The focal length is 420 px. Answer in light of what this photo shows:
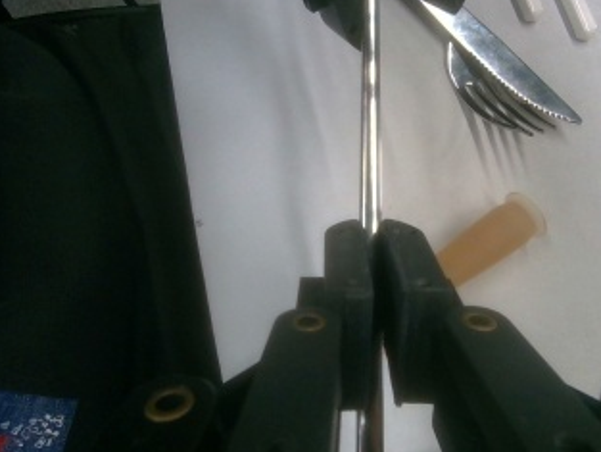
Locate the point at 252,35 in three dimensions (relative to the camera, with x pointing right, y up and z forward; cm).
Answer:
(-2.2, 8.9, 19.7)

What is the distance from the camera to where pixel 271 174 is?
181 mm

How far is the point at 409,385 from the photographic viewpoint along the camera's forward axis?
2.85 inches

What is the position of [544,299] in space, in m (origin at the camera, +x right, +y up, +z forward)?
(0.098, -0.029, 0.160)

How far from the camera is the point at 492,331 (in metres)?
0.064

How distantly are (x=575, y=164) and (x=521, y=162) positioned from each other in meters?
0.024

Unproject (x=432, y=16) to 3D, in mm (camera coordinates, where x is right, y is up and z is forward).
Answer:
(62, 98, 189)

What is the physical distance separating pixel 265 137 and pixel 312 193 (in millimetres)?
33

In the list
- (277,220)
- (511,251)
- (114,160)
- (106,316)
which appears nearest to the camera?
(511,251)

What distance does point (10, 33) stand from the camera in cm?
27.9

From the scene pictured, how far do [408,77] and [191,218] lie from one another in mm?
115

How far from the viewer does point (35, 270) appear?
0.197 meters

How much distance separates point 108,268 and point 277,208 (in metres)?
0.092

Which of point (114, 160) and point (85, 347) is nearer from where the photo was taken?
point (85, 347)

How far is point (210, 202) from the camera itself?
17.9 cm

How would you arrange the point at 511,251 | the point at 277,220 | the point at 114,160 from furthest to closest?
the point at 114,160
the point at 277,220
the point at 511,251

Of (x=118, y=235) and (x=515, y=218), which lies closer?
(x=515, y=218)

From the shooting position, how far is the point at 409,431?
0.152 m

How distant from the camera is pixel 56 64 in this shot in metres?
0.266

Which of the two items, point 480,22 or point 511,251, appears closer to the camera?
point 511,251

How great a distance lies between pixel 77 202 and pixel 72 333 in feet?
0.206

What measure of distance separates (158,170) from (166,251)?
47 millimetres

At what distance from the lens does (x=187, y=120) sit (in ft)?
0.621
